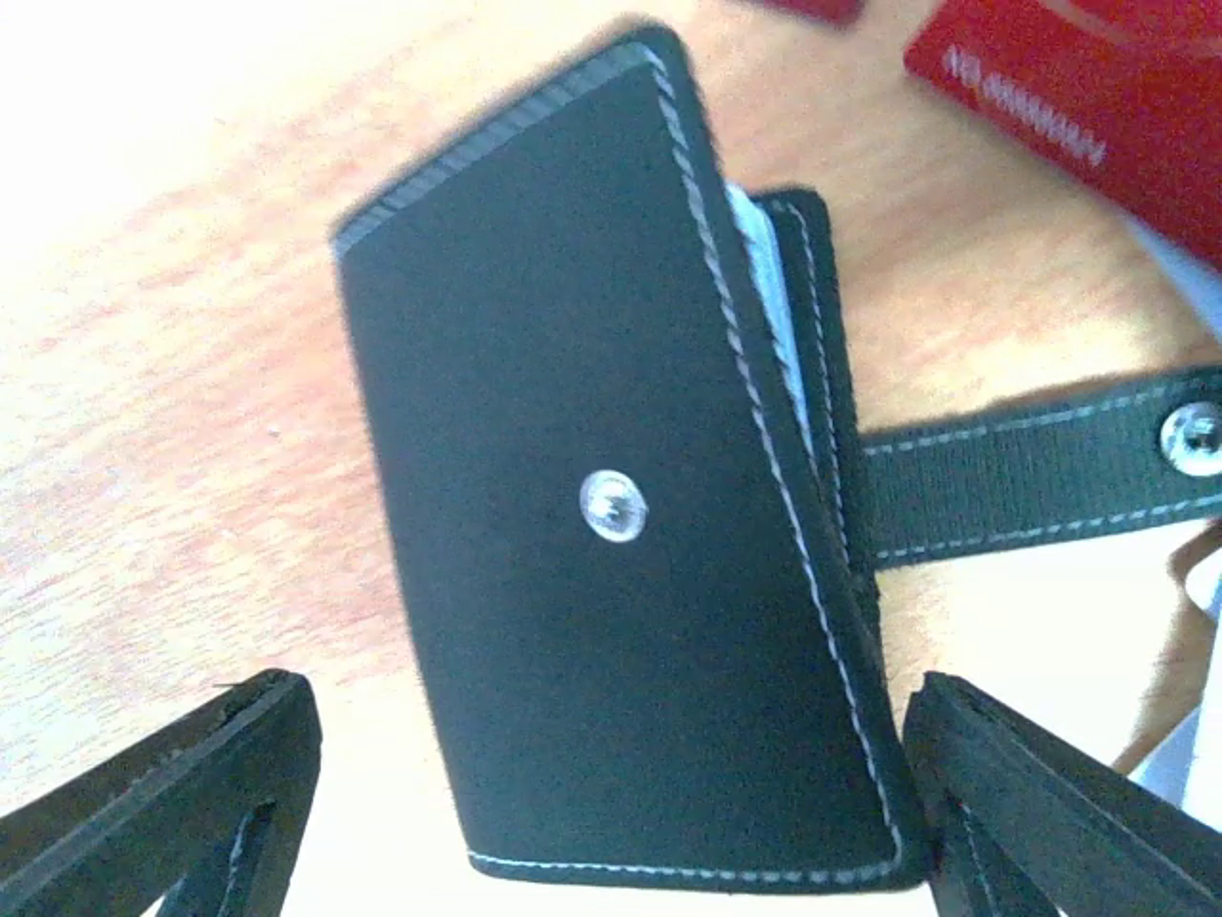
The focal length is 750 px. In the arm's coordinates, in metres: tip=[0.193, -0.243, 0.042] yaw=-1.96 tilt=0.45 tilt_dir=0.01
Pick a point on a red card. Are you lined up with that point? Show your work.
Red card: at (1104, 85)
Where the gripper would land: (648, 641)
Gap right in the image ≈ 0.066 m
Gap up in the image ≈ 0.087 m
Image right, in the arm's axes = (cos(yaw), sin(yaw)) = (cos(-1.96), sin(-1.96)) = (-0.379, -0.925)
Image up, in the arm's axes = (-sin(yaw), cos(yaw)) = (0.925, -0.379)
Move = gap right × image right + gap up × image up = 0.066 × (-0.379, -0.925) + 0.087 × (0.925, -0.379) = (0.055, -0.094) m
Target = tip + move = (0.193, -0.243) + (0.055, -0.094) = (0.248, -0.337) m
Length of the move = √(0.055² + (-0.094)²) = 0.109 m
Lined up (within 0.02 m)? 0.109 ≥ 0.02, so no
